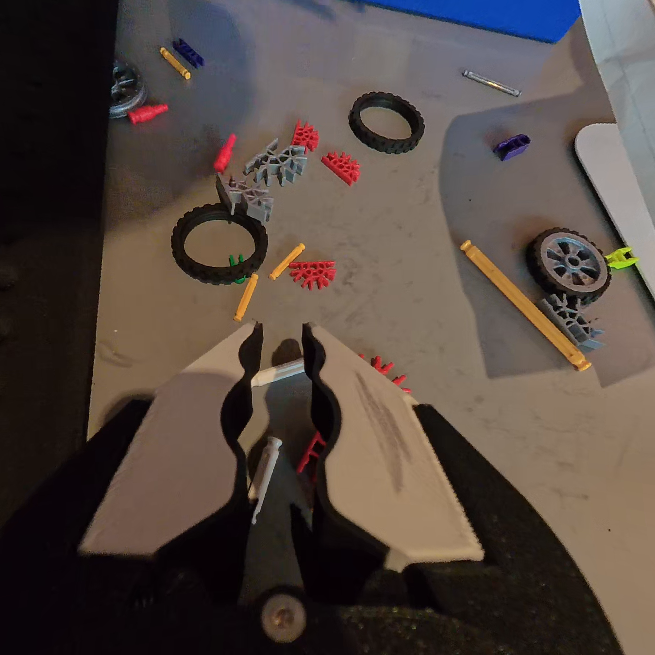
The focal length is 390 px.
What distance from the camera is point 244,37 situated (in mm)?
269

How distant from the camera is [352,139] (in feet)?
0.82

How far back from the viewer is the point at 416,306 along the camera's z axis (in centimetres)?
20.4

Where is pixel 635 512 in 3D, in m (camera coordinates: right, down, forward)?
(0.133, 0.083, 0.179)

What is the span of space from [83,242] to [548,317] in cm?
22.5

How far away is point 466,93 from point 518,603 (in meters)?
0.31

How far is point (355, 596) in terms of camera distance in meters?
0.14

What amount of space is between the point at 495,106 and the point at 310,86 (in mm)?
126

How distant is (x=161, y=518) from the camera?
0.203 ft

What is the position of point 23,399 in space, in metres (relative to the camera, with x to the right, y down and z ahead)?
(-0.105, 0.025, 0.121)

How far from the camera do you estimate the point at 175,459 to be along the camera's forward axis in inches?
2.91

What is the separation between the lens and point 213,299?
17.9 centimetres

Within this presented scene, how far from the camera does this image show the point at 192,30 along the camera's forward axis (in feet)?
0.86

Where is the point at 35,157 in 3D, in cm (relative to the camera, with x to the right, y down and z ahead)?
(-12.7, -7.2, 16.5)

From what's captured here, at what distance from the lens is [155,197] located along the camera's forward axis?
19.7cm

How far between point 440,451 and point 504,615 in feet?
0.11
